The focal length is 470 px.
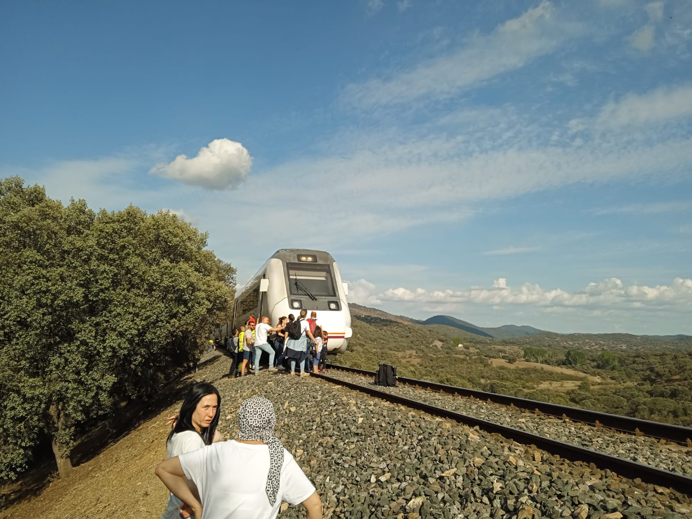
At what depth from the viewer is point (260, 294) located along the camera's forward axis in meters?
17.5

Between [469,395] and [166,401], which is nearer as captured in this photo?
[469,395]

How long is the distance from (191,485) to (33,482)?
21240mm

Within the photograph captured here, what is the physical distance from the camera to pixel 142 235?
62.5 ft

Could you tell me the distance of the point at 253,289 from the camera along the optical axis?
1947cm

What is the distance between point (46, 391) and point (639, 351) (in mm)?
57736

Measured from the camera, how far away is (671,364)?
25875 millimetres

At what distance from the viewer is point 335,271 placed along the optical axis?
1759 centimetres

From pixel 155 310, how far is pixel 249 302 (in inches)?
161

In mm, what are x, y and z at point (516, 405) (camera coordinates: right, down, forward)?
(3882, 3339, 10805)

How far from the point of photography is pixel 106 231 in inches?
677

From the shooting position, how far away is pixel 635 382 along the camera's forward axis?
23.8 meters

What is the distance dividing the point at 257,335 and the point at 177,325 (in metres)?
4.21

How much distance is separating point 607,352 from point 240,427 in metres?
46.0

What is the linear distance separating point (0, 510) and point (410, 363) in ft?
76.8

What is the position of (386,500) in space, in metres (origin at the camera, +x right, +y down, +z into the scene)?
(0.46, 2.80, 5.50)

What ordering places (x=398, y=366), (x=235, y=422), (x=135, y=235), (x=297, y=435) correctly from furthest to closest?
1. (x=398, y=366)
2. (x=135, y=235)
3. (x=235, y=422)
4. (x=297, y=435)

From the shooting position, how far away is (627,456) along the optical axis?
6.85 meters

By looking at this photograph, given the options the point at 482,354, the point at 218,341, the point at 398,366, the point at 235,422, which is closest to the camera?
the point at 235,422

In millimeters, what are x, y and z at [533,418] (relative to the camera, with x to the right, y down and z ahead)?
(3790, 3197, 9555)

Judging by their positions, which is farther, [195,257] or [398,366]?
[398,366]

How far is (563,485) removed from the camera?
5078mm

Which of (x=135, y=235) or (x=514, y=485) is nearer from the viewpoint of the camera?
(x=514, y=485)
